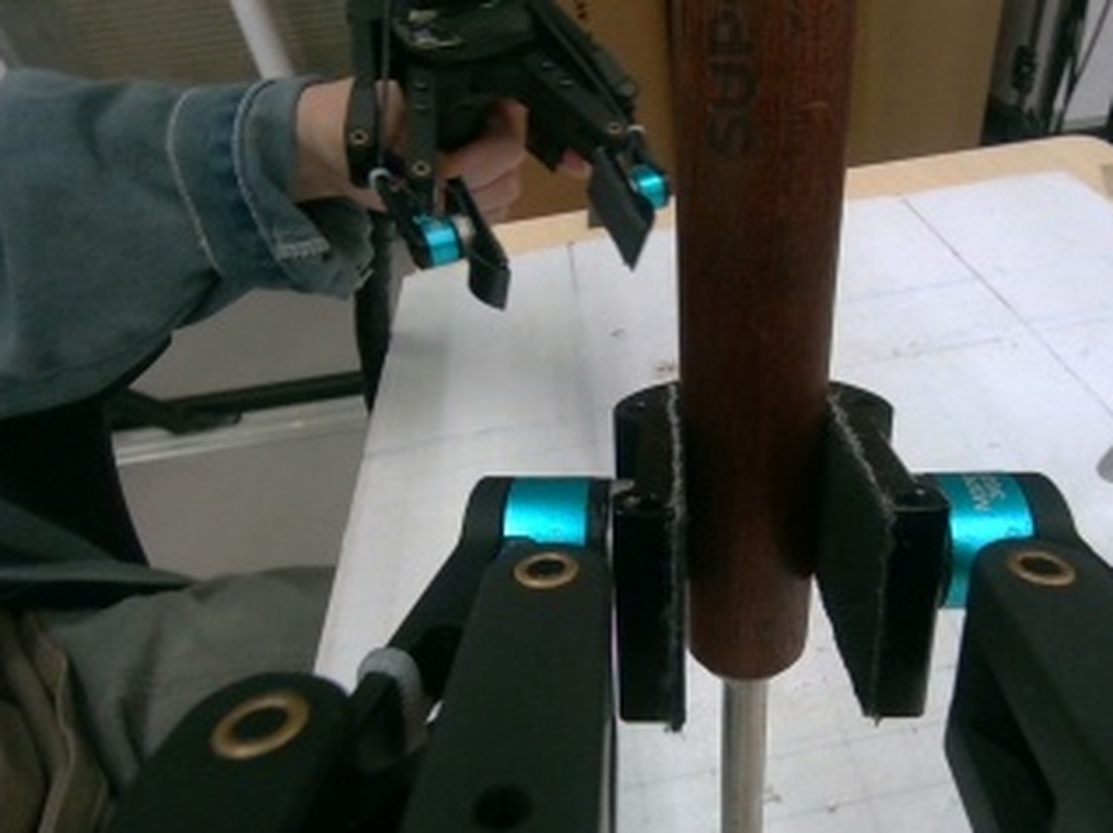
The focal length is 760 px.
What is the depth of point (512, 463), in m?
0.38
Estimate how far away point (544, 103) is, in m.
0.28
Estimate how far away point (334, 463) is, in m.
1.36
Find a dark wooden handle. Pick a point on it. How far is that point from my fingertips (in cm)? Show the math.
Where the fingertips would meet: pixel (730, 462), depth: about 11.2 cm
Dark wooden handle: pixel (764, 54), depth: about 7.1 cm
Ahead = object depth - fingertip depth = 7.1 - 11.2 = -4.1 cm
Right of the fingertips: about 0.0 cm
Down from the fingertips: about -4.1 cm
Total distance = sqrt(ahead^2 + right^2 + down^2) = sqrt((-4.1)^2 + 0.0^2 + (-4.1)^2) = 5.8 cm
